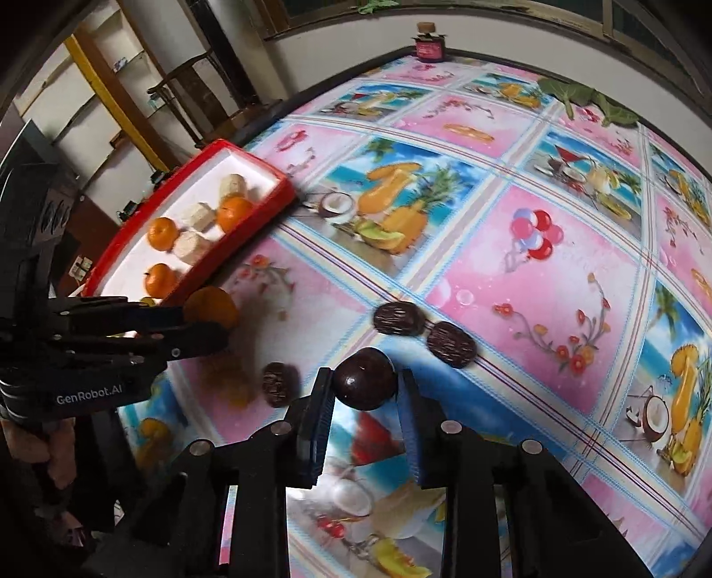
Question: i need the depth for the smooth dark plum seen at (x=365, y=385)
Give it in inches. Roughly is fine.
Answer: 4

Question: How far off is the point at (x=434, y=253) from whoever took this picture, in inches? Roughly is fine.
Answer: 7

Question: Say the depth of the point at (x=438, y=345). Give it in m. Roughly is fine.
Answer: 0.13

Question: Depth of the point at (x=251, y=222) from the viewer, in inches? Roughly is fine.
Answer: 8

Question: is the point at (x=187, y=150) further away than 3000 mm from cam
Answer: nope

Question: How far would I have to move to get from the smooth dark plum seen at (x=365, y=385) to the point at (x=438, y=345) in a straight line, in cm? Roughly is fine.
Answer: 4

